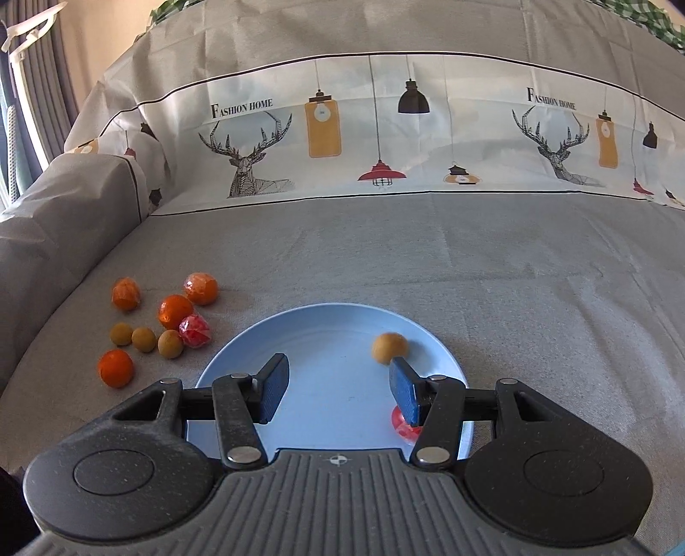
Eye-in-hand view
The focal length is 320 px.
### Estimate the camera's range to the small tan fruit at x=388, y=347. (Unit: inches)
9.3 inches, roughly.

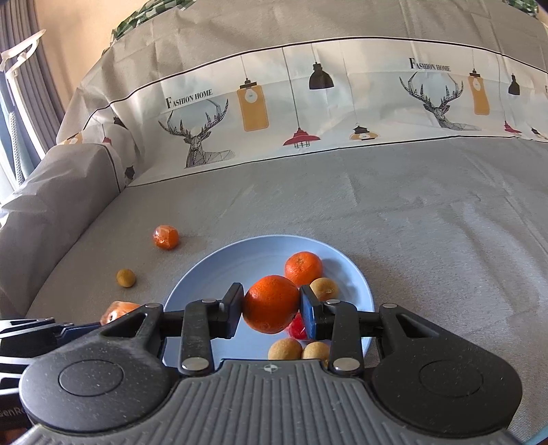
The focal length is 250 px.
### Estimate the camera's range to the bare orange at x=272, y=305. (Unit: inches)
4.9 inches, roughly.

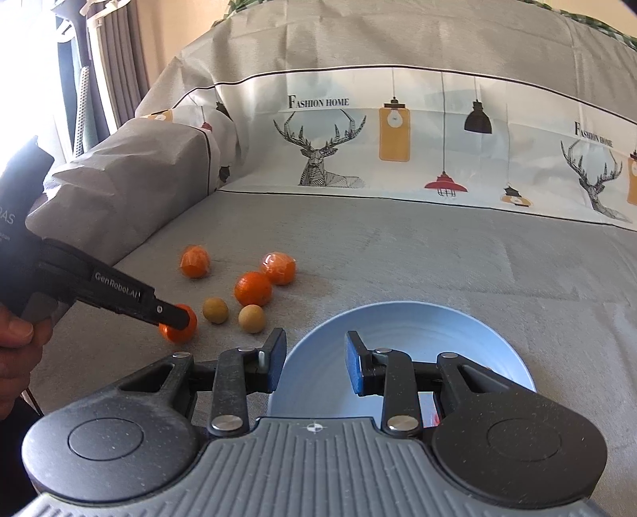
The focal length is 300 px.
### Estimate the camera's range to the sofa armrest at x=131, y=191. (Unit: inches)
14.0 inches, roughly.

